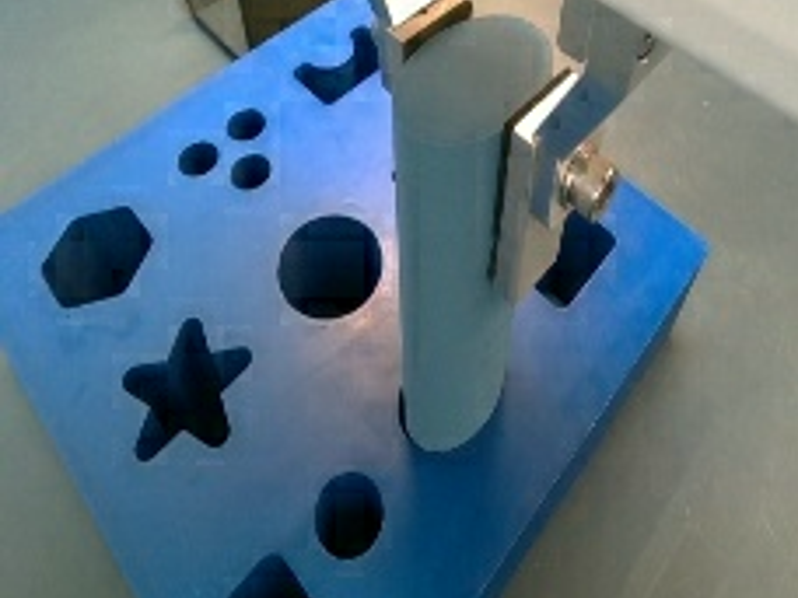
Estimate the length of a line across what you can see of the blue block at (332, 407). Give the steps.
Real size ≈ 23.4 cm
Opposite edges: (33, 198), (526, 543)
Size in pixels = √((526 − 33)² + (543 − 198)²) = 602 px
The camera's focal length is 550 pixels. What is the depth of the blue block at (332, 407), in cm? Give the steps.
Depth = focal length × real size ÷ size in pixels = 550 × 23.4 ÷ 602 = 21.4 cm
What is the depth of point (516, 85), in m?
0.120
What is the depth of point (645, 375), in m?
0.264
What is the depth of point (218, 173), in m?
0.248
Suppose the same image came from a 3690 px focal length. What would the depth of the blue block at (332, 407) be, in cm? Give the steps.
Depth = focal length × real size ÷ size in pixels = 3690 × 23.4 ÷ 602 = 143.4 cm
